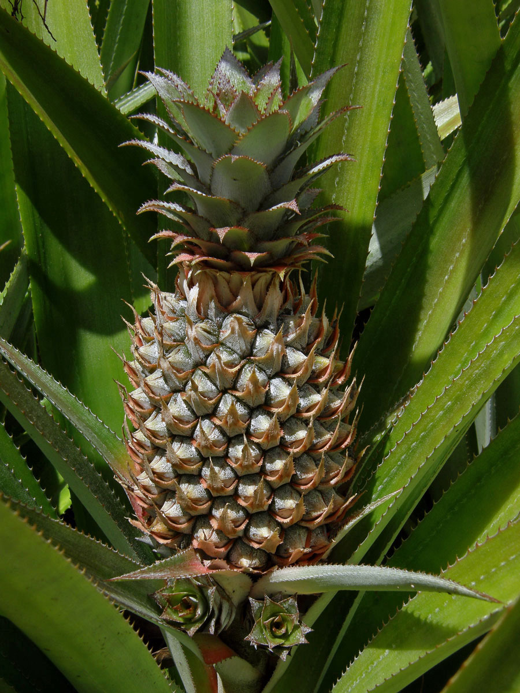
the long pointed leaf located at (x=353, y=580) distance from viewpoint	40 cm
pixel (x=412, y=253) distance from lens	52 cm
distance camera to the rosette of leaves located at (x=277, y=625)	46 cm
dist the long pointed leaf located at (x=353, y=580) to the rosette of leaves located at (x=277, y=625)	8 cm
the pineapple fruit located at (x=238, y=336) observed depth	44 cm
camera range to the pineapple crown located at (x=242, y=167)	42 cm
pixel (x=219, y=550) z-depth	45 cm
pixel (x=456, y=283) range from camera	50 cm
